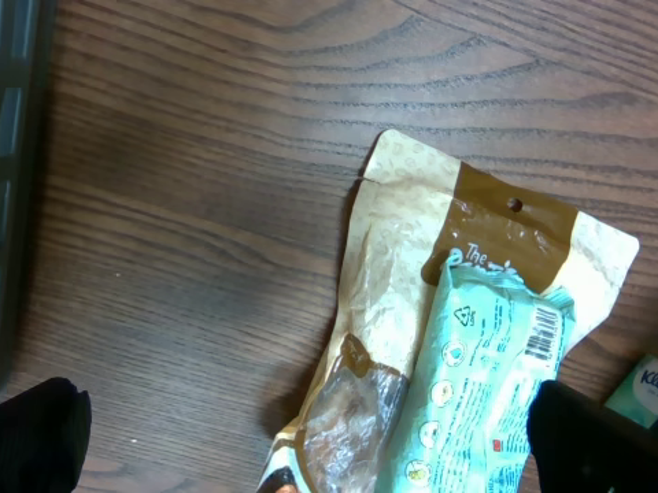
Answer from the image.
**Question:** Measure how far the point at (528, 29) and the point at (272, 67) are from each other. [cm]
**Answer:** 12.3 cm

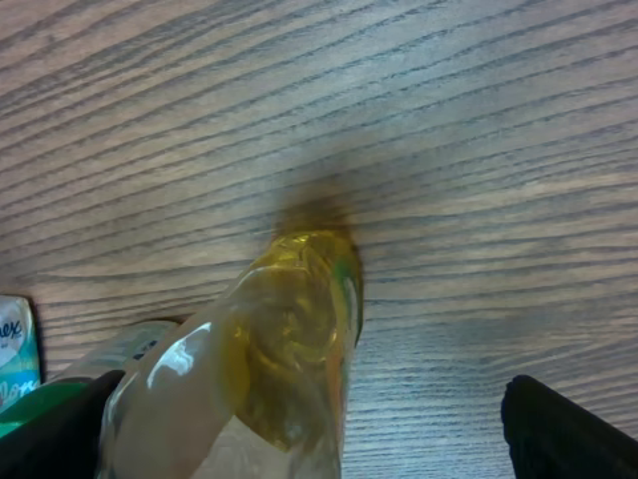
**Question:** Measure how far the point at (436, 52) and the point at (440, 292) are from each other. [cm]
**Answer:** 9.9 cm

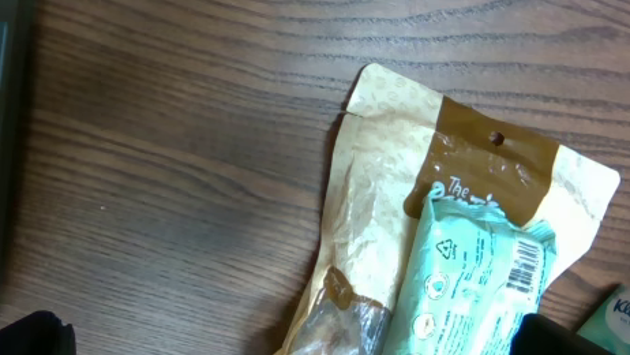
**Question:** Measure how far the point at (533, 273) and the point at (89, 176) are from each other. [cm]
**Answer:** 23.0 cm

